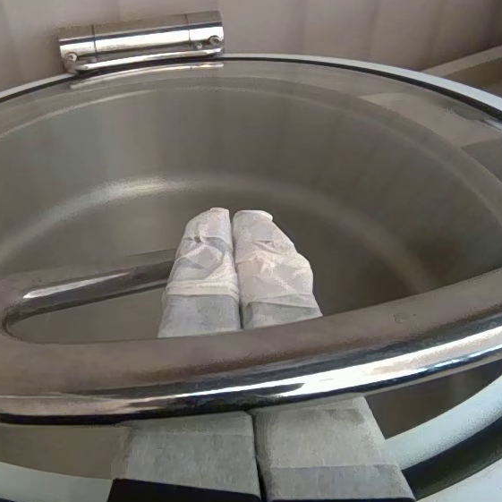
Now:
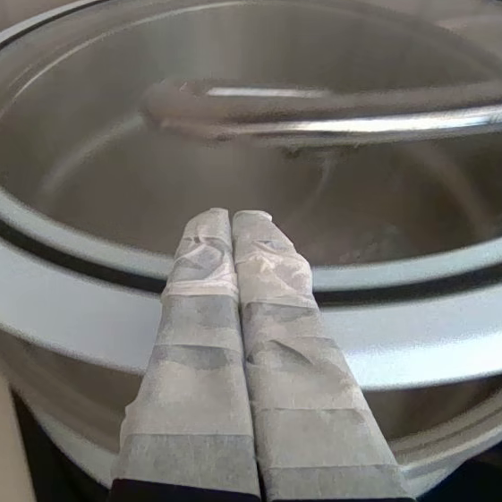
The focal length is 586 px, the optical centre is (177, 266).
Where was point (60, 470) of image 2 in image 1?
out of view
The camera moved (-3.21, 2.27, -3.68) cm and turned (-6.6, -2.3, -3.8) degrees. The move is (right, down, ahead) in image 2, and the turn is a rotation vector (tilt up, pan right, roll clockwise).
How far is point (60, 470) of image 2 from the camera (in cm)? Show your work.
Same point in image 1: out of view, so can't triangulate
Depth by eye ≈ 31.8 cm
